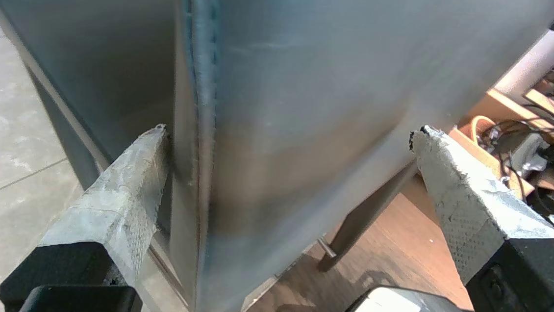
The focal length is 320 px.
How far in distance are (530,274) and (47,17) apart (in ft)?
1.40

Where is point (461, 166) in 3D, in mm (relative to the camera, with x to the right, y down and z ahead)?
(57, 3, 100)

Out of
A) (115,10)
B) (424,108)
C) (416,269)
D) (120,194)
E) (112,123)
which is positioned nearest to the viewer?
(120,194)

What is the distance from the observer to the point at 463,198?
0.09 meters

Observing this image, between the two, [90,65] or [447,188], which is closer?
[447,188]

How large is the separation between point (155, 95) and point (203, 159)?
22.1cm

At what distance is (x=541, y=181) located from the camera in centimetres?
84.2

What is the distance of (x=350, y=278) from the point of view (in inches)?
32.56

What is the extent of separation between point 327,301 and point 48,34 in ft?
2.48

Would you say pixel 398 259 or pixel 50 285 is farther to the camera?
pixel 398 259

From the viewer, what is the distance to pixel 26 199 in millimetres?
749

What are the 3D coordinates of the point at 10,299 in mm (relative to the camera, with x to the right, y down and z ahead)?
(-55, 30, 63)

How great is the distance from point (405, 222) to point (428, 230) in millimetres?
77

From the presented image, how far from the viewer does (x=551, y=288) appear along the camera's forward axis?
6.6 cm

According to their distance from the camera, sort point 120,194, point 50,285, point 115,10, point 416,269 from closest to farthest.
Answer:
1. point 50,285
2. point 120,194
3. point 115,10
4. point 416,269

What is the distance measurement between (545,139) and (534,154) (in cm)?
6.0

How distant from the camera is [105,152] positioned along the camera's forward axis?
0.806ft

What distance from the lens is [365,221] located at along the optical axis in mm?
604

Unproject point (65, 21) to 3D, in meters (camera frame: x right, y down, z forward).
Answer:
(-0.226, -0.144, 0.324)

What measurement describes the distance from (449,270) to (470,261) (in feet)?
3.19

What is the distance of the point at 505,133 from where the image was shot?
994mm

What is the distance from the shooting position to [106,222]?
0.257ft

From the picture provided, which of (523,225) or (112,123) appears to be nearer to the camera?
(523,225)
